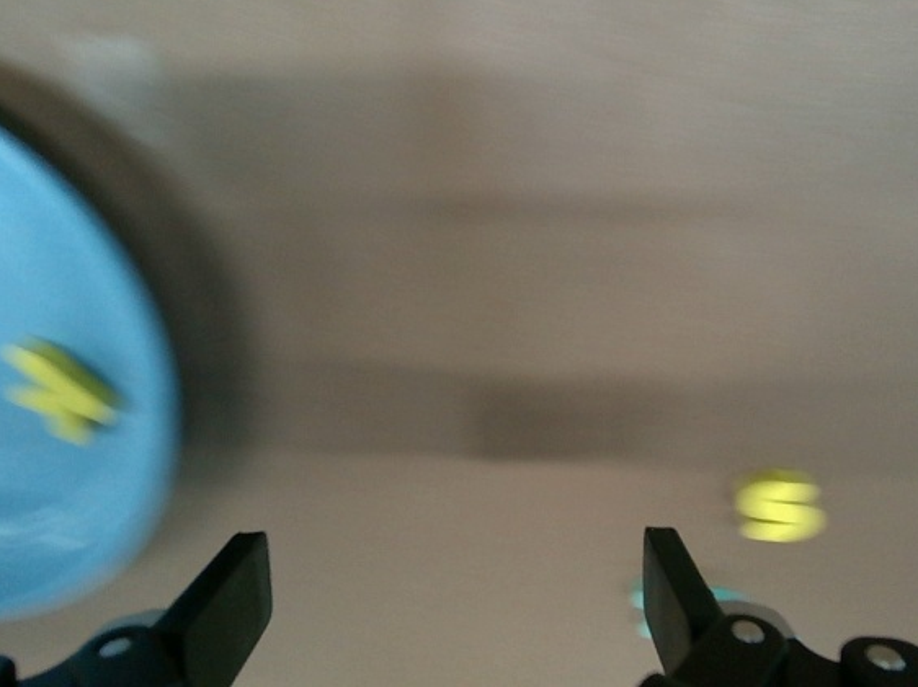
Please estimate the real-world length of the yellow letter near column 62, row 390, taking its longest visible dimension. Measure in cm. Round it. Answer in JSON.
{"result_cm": 4}

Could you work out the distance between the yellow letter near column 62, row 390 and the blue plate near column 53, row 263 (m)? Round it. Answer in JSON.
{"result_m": 0.04}

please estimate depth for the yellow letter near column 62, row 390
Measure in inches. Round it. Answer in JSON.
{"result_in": 8}

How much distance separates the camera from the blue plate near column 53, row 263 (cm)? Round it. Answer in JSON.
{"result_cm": 20}

